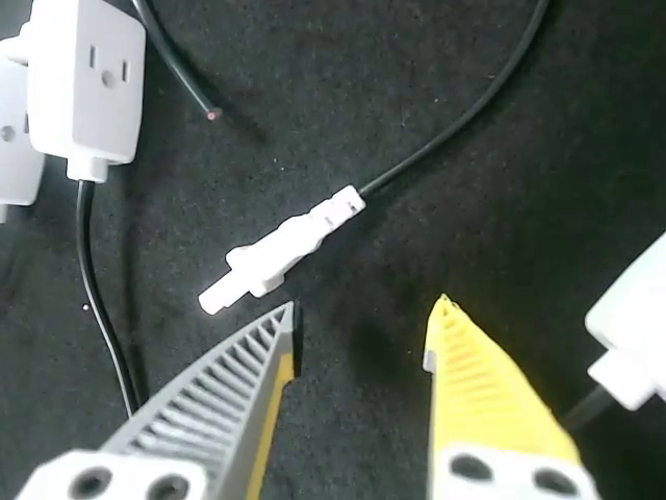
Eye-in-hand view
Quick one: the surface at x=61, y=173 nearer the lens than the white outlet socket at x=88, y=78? no
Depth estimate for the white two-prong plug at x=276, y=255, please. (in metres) 0.129 m
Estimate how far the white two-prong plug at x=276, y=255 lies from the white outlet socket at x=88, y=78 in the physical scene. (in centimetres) 8.2 cm
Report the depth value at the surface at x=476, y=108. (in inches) 5.2 in
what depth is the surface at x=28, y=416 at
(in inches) 7.0 in
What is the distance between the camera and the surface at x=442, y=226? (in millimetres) 133 mm
